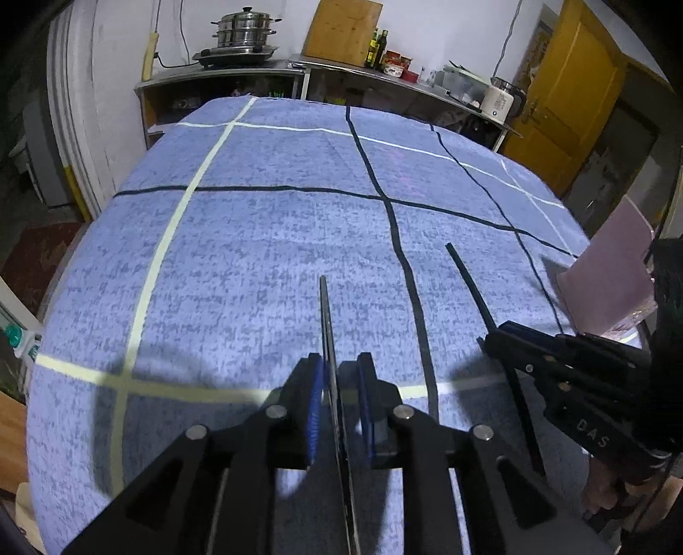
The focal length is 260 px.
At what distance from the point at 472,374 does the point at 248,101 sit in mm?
468

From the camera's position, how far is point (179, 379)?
0.10 meters

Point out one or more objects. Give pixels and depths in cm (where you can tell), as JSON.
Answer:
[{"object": "thin grey metal chopstick", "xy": [326, 316], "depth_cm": 14.2}, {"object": "blue cloth", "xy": [264, 255], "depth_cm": 15.5}, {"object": "yellow door", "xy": [567, 89]}, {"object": "steamer pot", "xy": [245, 30]}, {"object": "metal counter", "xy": [292, 68]}, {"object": "pink container", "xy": [605, 273]}]

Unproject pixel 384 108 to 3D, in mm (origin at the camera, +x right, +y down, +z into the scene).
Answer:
(263, -1021, 1177)

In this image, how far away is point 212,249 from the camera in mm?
149

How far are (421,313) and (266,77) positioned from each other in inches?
45.00

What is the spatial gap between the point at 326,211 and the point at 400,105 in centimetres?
143.9

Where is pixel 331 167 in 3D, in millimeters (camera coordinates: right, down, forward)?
(-5, -120, 232)

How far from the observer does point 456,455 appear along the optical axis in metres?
0.06

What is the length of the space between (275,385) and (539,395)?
0.590 feet

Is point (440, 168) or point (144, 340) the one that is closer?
point (144, 340)

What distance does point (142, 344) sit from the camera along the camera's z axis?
0.11 metres

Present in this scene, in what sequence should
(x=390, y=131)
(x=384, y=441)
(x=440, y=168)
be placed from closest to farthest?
1. (x=384, y=441)
2. (x=440, y=168)
3. (x=390, y=131)

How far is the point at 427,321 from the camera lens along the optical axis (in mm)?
155

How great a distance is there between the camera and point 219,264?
0.472 feet

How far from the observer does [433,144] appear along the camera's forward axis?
13.91 inches

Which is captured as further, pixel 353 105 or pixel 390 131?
pixel 353 105

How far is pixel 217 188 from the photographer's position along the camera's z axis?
183 mm
